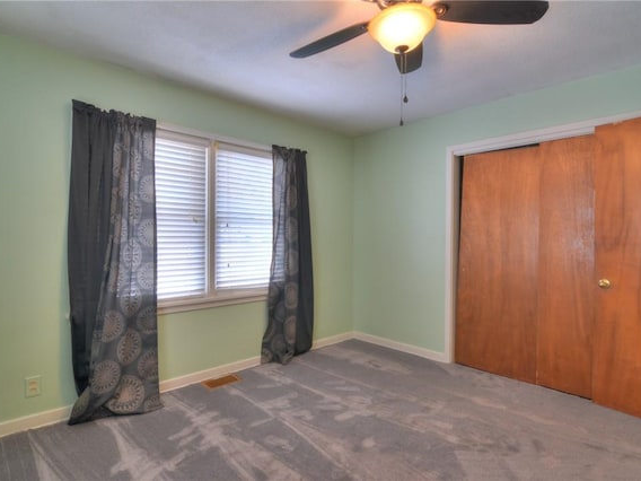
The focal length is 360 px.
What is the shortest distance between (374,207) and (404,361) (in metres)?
1.74

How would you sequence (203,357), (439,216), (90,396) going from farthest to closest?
(439,216), (203,357), (90,396)

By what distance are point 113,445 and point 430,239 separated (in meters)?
3.12

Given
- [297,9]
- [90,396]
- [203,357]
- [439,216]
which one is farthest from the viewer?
[439,216]

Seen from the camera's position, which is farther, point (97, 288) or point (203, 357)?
point (203, 357)

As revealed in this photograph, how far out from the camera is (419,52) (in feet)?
6.57

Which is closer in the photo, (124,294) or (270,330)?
(124,294)

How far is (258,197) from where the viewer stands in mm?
3502

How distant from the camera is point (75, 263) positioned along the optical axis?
7.70 feet

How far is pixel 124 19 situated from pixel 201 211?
145cm

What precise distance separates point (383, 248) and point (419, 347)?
1.13 meters

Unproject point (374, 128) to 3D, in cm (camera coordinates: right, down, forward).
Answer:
(60, -127, 410)

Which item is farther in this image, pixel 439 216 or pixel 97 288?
pixel 439 216

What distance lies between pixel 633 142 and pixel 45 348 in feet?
13.7

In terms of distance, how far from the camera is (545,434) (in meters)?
2.32

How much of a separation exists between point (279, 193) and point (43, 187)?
1.90 metres

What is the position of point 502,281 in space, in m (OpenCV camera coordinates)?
(1.65, 0.37, 3.33)

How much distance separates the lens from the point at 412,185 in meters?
3.90

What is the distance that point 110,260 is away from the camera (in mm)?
2463

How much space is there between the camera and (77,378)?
237 centimetres

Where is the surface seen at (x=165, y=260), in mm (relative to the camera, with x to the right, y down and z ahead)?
(-1244, 158, 2856)

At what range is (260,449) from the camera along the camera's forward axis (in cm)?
210

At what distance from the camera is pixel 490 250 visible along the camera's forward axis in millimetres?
3411
